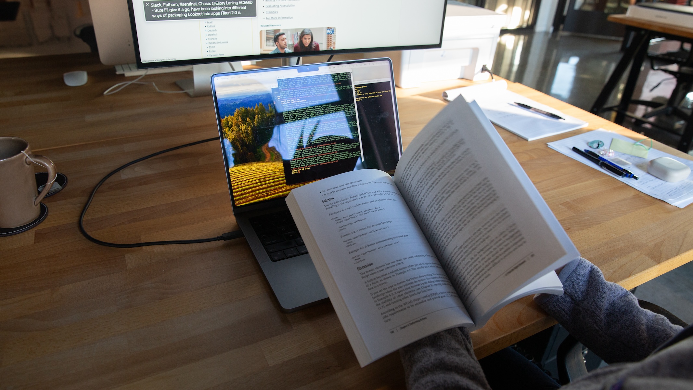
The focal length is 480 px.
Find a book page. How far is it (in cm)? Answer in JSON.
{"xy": [480, 209], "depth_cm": 51.9}
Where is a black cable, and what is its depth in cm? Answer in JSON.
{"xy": [150, 243], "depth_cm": 69.1}
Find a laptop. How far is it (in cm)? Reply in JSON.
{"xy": [299, 151], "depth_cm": 74.6}
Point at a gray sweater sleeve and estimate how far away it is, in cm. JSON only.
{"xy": [606, 315], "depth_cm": 58.2}
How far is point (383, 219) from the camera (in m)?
0.570
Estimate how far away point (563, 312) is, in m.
0.595
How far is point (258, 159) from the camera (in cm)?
72.1
